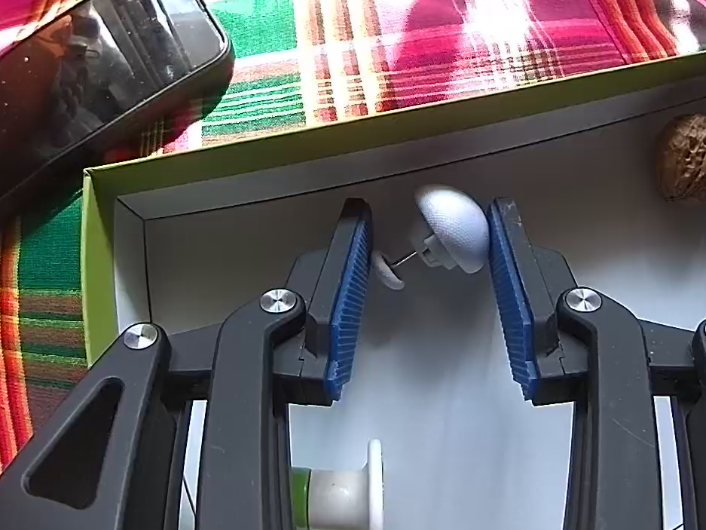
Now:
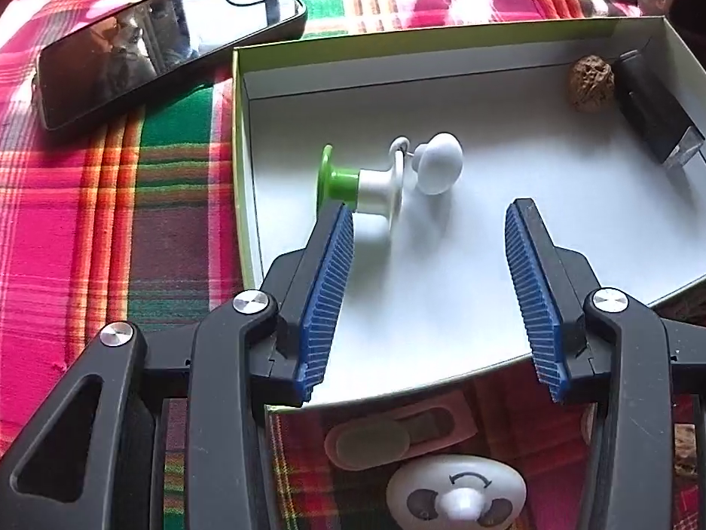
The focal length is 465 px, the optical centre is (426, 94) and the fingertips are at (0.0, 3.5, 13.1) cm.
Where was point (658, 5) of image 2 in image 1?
out of view
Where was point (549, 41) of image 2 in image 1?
[628, 93]
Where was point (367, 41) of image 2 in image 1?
[322, 135]
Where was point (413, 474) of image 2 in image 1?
out of view
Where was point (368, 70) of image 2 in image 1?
[331, 170]
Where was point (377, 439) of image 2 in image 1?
out of view
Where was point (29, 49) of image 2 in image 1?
out of view
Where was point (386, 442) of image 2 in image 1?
out of view
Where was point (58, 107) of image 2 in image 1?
out of view
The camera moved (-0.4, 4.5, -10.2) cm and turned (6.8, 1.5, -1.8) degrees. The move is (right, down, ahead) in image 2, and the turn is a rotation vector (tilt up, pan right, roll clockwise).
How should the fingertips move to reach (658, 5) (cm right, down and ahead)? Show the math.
Match in image 1: out of view, so can't triangulate
Depth by eye ≈ 28.3 cm
Right of the camera ≈ 15.6 cm
Down from the camera ≈ -6.0 cm
From the fingertips = (right, down, depth) − fingertips = (15.6, -6.0, 28.3) − (0.0, 3.5, 13.1) = (15.6, -9.5, 15.2) cm
Between the fingers? no
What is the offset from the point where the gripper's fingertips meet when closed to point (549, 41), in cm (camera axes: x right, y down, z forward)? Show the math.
Match in image 1: (628, 93)
Lens distortion: small
With the camera's turn undone = (628, 93) rotated by (-6.8, -1.5, 1.8) degrees = (614, 154)
Shift in y = 154 − 41 = 113 px
Pixels from centre = 154 − 94 = 60 px
Depth = (focal length × move down − pixels from centre × move ahead) ÷ shift = (465 × 4.5 − 60 × (-10.2)) ÷ 113 = (2092.5 − (-612)) ÷ 113 = 2704.5 ÷ 113 = 23.9 cm
Right of the camera ≈ 6.5 cm
Down from the camera ≈ -2.8 cm
From the fingertips = (right, down, depth) − fingertips = (6.5, -2.8, 23.9) − (0.0, 3.5, 13.1) = (6.5, -6.3, 10.8) cm
Between the fingers? no
